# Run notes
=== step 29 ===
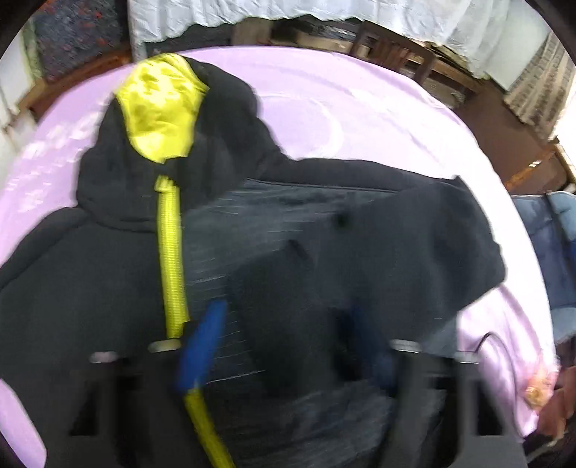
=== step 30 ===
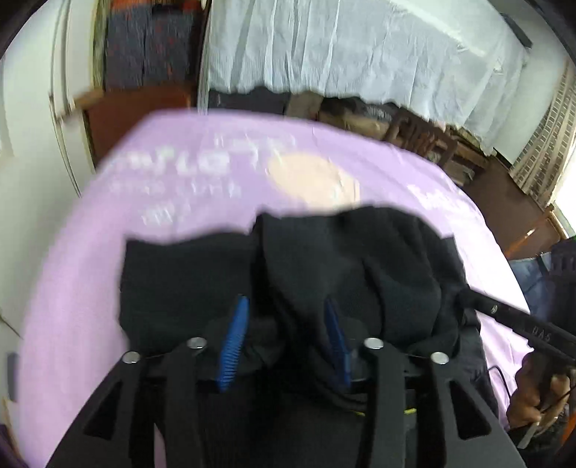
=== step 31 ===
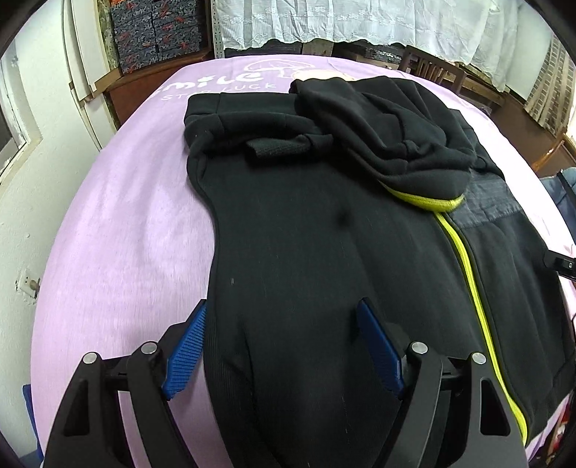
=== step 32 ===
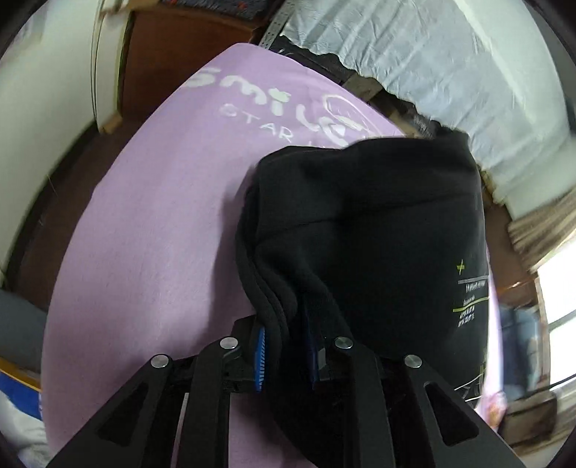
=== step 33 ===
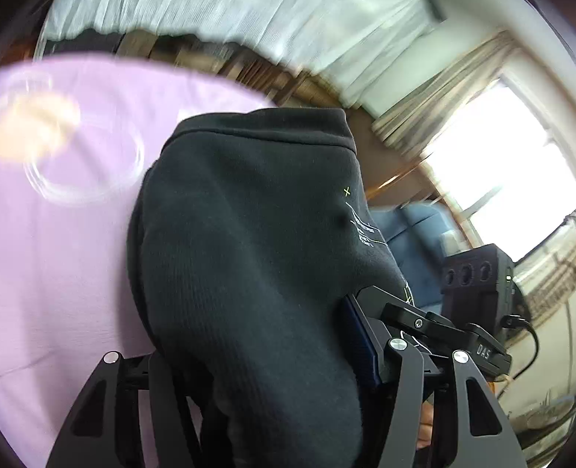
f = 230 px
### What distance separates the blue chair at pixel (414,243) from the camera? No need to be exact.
around 63 centimetres

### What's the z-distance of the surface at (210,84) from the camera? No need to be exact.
around 41 centimetres

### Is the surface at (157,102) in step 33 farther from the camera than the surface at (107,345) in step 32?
yep

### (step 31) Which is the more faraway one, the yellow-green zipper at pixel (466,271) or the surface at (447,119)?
the surface at (447,119)

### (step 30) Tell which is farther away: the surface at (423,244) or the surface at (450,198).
the surface at (450,198)

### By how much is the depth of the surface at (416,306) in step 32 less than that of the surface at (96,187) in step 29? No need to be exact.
3 centimetres

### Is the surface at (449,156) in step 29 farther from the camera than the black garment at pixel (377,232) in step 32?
yep

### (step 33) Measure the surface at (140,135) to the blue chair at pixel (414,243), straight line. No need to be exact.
around 73 centimetres

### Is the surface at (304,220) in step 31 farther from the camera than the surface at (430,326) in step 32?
yep

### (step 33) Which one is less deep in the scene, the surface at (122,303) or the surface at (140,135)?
the surface at (122,303)

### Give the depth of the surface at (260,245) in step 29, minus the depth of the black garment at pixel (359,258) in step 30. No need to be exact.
-8 centimetres

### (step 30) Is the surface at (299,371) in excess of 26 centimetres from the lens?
nope

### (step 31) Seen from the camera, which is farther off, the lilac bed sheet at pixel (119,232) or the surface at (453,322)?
the lilac bed sheet at pixel (119,232)

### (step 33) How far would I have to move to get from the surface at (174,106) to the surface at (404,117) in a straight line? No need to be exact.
around 133 centimetres

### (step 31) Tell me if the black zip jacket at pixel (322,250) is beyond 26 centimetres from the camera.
nope

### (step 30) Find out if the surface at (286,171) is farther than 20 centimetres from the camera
yep

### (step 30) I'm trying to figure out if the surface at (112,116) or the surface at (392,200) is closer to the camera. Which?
the surface at (392,200)

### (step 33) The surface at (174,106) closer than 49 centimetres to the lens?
yep

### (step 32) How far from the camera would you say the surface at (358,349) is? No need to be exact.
around 7 centimetres

